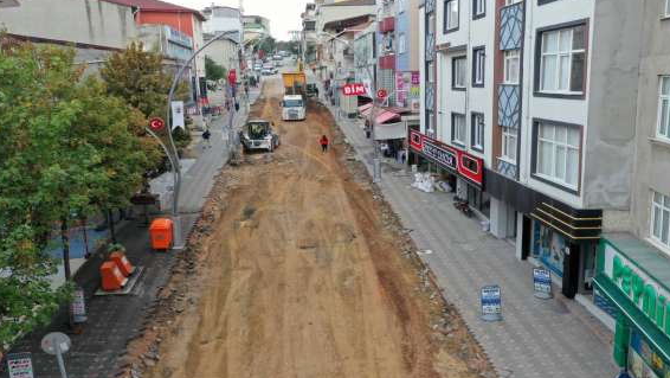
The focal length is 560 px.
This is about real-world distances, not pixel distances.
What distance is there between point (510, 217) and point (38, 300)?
17.2 m

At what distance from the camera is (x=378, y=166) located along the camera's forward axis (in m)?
33.6

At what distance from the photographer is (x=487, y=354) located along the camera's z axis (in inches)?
549

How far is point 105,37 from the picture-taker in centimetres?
4176

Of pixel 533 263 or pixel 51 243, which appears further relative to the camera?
pixel 533 263

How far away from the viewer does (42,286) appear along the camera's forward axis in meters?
10.9

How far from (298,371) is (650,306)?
7695 millimetres

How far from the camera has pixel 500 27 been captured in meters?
20.4

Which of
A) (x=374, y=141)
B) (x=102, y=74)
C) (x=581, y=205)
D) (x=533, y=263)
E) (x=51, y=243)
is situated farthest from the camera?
(x=374, y=141)

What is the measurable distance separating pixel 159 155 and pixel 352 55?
48.5m

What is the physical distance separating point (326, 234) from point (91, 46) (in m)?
19.6

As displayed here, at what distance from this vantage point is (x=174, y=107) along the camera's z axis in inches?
854

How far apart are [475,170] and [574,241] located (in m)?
8.07

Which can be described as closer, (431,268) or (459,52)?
(431,268)

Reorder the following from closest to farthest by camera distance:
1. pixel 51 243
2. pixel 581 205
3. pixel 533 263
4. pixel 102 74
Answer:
1. pixel 51 243
2. pixel 581 205
3. pixel 533 263
4. pixel 102 74

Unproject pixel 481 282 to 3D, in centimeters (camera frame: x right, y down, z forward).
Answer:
(470, 301, 1832)

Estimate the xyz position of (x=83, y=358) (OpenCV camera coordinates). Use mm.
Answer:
(-6322, 4252, 14008)

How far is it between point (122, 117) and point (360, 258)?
9853 mm

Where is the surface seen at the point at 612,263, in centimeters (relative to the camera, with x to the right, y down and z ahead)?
(640, 172, 1323)

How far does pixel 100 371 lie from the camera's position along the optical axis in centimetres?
1342

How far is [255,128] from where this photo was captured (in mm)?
43194

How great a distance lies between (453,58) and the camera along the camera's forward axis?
26692 millimetres

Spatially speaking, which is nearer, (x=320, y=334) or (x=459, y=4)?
(x=320, y=334)
